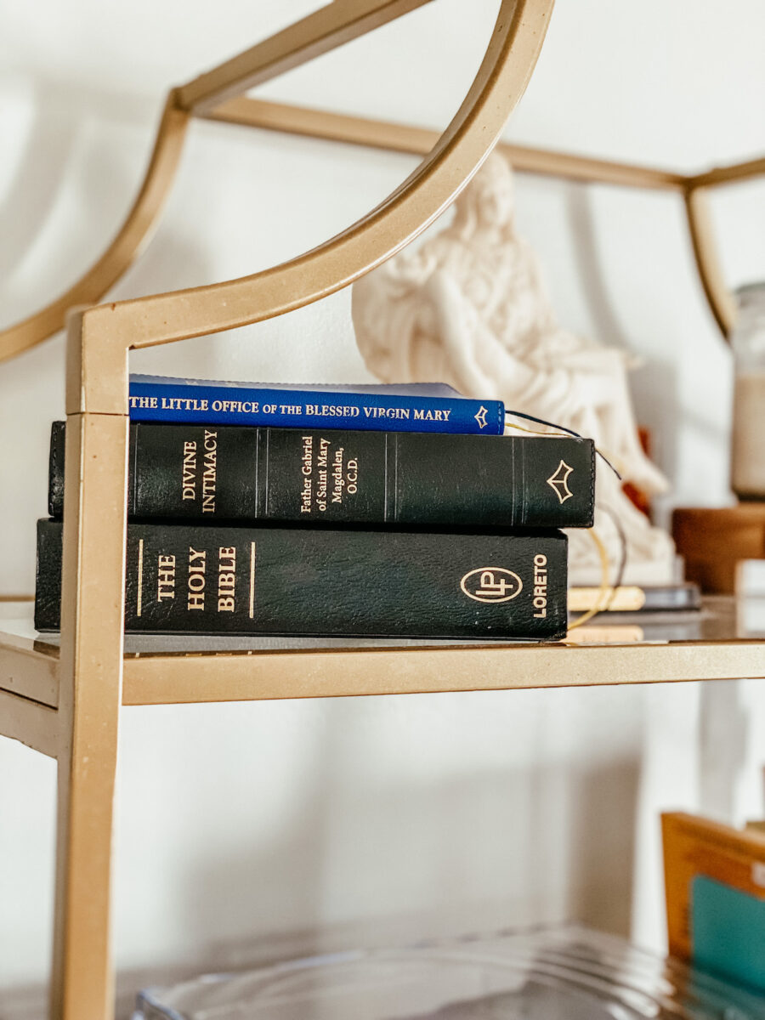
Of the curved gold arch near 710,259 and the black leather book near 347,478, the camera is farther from the curved gold arch.
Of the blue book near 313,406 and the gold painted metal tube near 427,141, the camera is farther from the gold painted metal tube.
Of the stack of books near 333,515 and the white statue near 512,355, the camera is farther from the white statue.
